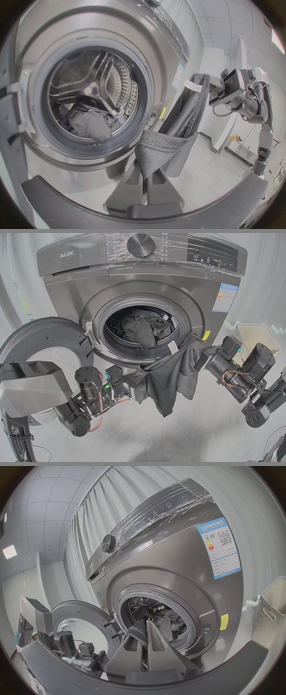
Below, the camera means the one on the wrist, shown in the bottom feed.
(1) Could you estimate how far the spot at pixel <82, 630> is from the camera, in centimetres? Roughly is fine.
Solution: Approximately 28 centimetres.
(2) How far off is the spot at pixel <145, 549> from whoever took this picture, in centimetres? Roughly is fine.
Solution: Approximately 18 centimetres.
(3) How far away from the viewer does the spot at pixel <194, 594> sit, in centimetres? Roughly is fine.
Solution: Approximately 16 centimetres.
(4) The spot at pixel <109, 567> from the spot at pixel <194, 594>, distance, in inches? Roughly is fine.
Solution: Approximately 11 inches.
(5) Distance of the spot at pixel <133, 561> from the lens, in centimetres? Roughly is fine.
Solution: Approximately 21 centimetres.
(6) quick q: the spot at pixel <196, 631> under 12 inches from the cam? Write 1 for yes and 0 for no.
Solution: 1
